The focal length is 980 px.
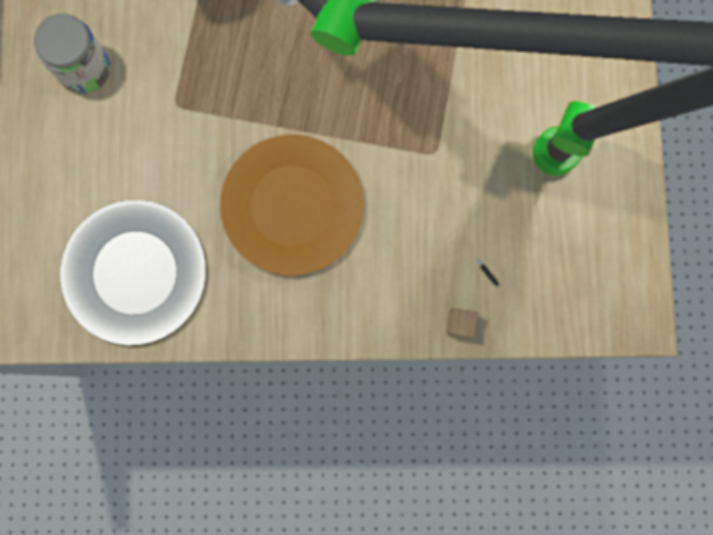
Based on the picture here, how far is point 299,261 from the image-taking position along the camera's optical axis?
1411mm

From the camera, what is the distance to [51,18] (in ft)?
4.343

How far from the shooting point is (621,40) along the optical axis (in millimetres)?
910

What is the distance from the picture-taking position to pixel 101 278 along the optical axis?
140.8cm

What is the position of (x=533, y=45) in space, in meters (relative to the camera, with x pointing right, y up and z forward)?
(0.170, 0.214, 0.942)

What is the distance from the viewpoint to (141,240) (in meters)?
1.417

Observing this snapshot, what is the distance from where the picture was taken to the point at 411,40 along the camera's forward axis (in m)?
0.985

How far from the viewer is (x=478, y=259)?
1.423 m

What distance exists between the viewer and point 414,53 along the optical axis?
1.464m

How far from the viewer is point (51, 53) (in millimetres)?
1318

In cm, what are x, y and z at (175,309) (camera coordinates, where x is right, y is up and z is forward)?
(-25.9, -5.9, 139.8)
